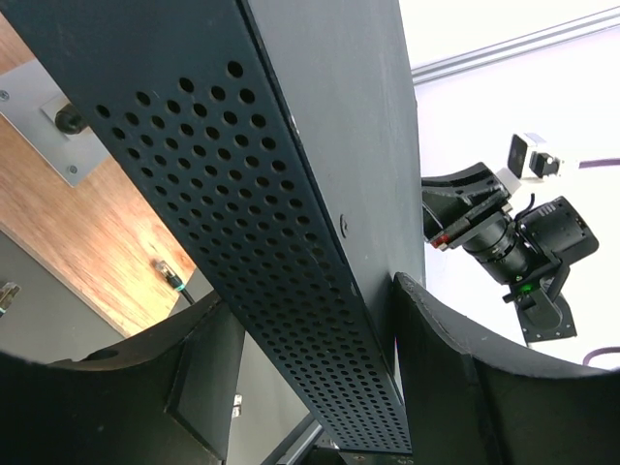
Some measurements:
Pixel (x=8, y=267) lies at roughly 11.8 in from the camera.
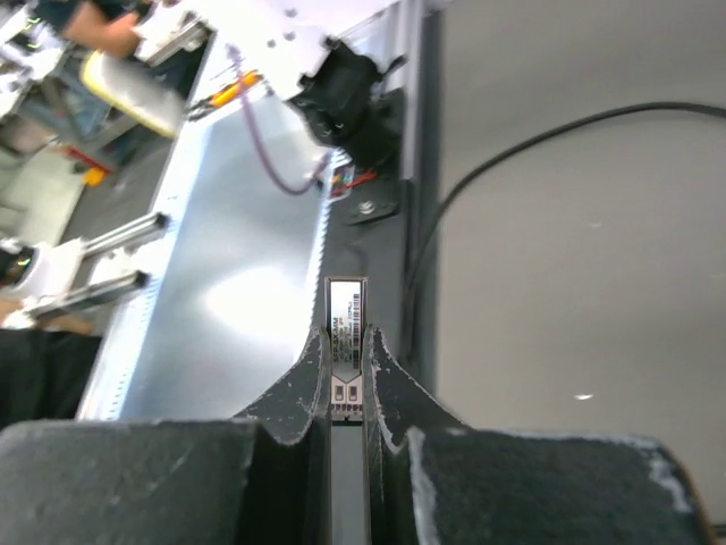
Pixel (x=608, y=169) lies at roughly 14.9 in from the camera.
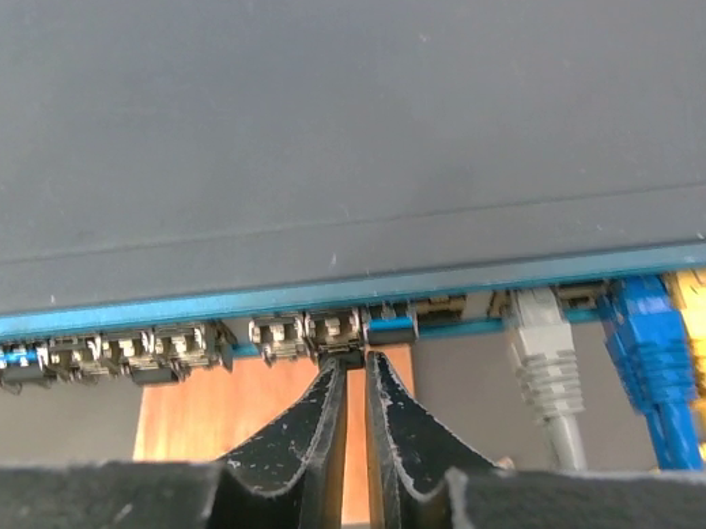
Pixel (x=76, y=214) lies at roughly 5.9 in from the camera.
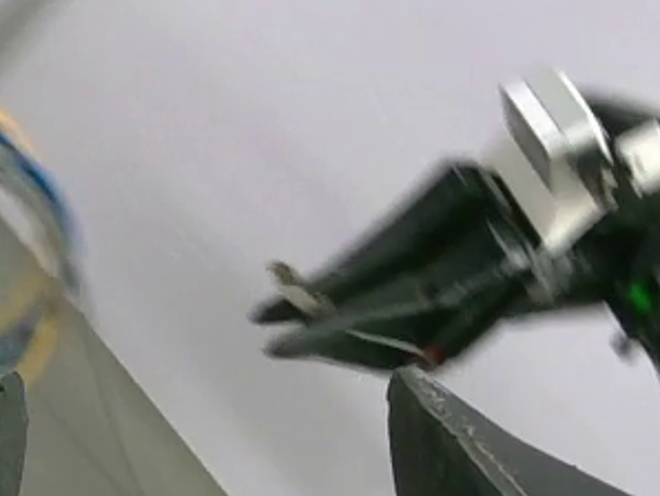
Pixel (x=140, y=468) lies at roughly 34.0 in from the camera.
